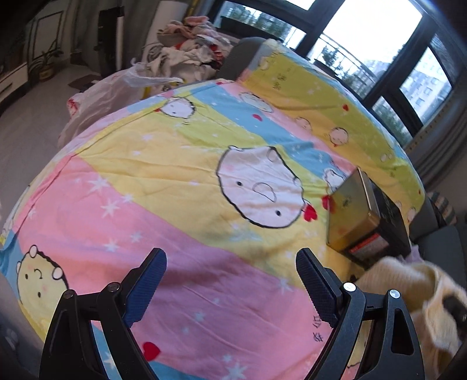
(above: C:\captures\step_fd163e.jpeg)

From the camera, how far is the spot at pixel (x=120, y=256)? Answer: 12 cm
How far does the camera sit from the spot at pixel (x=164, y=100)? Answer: 26 cm
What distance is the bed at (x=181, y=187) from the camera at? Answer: 19 cm
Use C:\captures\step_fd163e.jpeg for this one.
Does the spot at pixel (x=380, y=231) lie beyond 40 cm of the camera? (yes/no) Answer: no
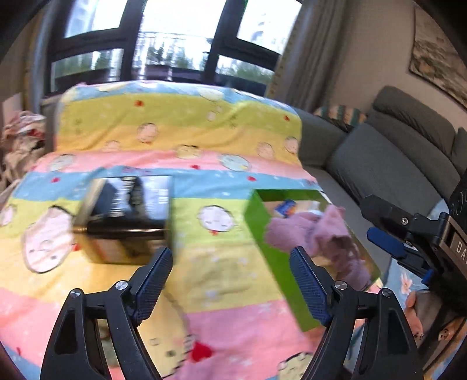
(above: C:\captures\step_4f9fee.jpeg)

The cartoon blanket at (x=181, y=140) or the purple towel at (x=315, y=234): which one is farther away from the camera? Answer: the cartoon blanket
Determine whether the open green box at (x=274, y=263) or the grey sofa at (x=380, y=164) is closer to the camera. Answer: the open green box
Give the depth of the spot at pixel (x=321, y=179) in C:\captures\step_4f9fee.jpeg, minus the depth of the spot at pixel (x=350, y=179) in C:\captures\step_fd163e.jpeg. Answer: 43 cm
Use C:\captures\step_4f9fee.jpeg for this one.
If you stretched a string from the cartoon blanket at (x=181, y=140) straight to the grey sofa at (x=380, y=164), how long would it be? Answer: 82 cm
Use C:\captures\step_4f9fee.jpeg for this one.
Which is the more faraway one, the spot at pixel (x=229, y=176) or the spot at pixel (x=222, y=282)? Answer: the spot at pixel (x=229, y=176)
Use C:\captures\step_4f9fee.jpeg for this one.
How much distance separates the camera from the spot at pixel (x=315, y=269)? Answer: 8 cm
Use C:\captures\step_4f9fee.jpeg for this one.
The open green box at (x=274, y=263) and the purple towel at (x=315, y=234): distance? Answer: 9 cm
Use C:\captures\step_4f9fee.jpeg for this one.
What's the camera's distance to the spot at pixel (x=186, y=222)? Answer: 34 cm
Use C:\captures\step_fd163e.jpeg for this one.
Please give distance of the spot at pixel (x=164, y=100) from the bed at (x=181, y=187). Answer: 18 cm
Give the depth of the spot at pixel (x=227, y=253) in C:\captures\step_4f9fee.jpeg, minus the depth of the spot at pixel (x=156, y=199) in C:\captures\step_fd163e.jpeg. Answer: 14 cm
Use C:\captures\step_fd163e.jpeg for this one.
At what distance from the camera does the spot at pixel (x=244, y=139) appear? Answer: 29 cm
